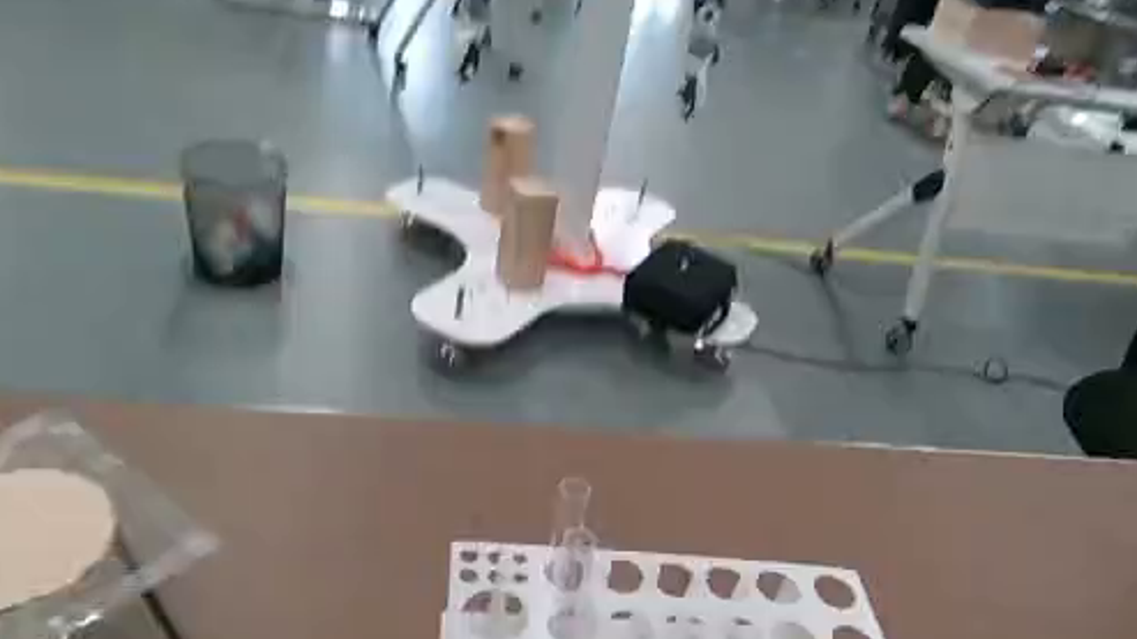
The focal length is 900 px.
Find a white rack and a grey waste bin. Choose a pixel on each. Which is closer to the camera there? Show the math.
White rack: pixel (681, 626), depth ≈ 43.4 cm
Grey waste bin: pixel (234, 181), depth ≈ 214.9 cm
Depths: 43.4 < 214.9
Closer: white rack
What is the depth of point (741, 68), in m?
4.635
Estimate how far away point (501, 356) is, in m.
2.126
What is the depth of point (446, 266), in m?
2.421
